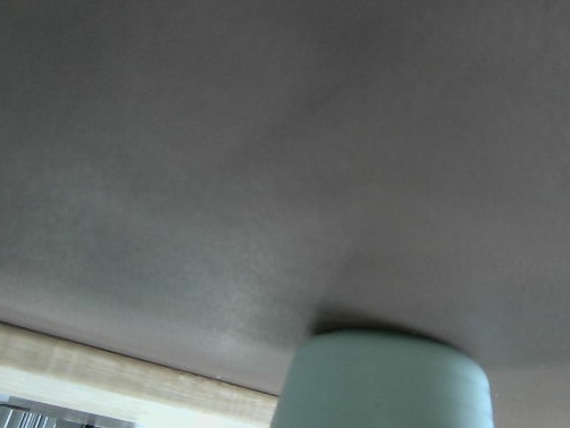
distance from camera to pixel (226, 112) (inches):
3
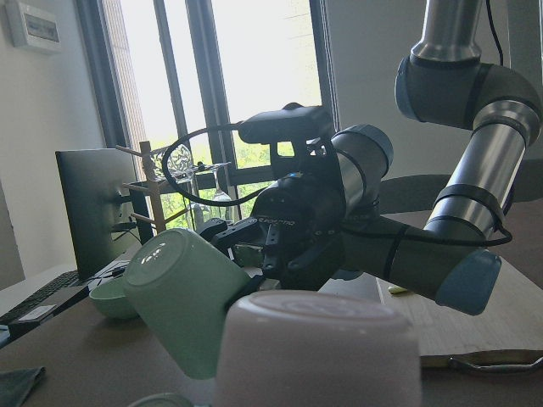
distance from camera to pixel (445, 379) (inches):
18
